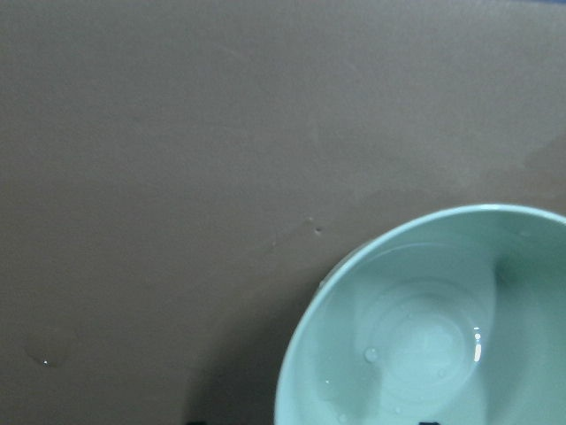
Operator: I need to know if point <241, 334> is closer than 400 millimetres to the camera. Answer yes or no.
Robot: Yes
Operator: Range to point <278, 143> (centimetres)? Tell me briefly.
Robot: Point <278, 143> has a depth from the camera of 15.3 centimetres.
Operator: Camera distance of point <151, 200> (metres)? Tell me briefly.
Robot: The camera sees point <151, 200> at a depth of 0.152 metres.
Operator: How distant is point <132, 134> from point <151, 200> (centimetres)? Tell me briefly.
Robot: Measured point to point, point <151, 200> and point <132, 134> are 2.5 centimetres apart.
